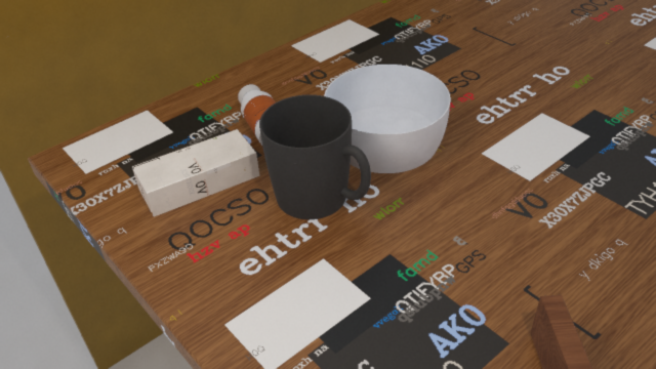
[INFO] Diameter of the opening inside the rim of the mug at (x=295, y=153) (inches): 3.4
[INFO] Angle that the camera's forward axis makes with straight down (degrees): 49
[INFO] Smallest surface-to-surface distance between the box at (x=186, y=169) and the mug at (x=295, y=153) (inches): 1.0
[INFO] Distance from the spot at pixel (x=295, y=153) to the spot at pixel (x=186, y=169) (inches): 5.8
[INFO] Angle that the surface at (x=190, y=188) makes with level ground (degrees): 90
